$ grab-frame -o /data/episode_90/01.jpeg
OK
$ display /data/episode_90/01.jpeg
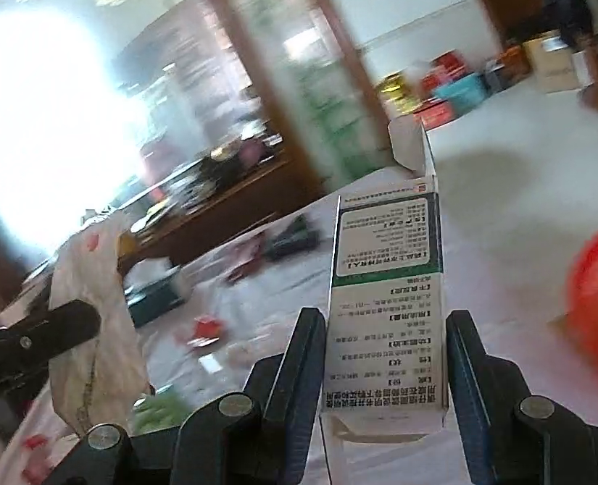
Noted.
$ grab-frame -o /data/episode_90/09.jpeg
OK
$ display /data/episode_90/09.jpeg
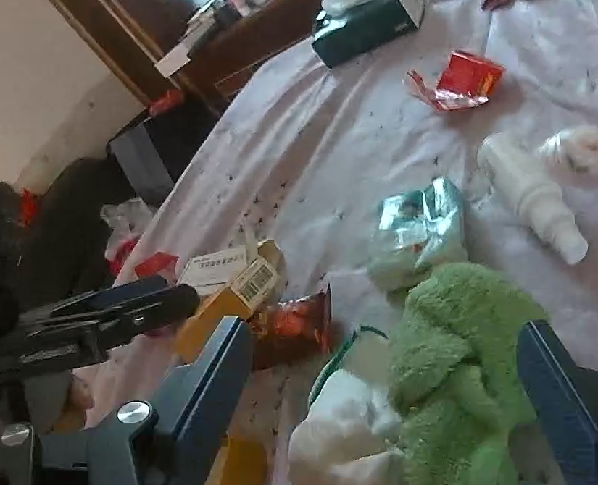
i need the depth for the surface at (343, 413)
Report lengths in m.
~0.18 m
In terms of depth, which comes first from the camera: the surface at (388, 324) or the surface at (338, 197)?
the surface at (388, 324)
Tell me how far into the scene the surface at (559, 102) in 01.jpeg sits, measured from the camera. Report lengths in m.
~2.91 m
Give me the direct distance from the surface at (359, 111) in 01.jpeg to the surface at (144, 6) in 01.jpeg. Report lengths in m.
~2.05 m
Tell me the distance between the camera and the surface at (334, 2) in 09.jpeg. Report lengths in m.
~0.56 m
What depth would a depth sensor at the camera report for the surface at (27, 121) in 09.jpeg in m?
~1.37 m
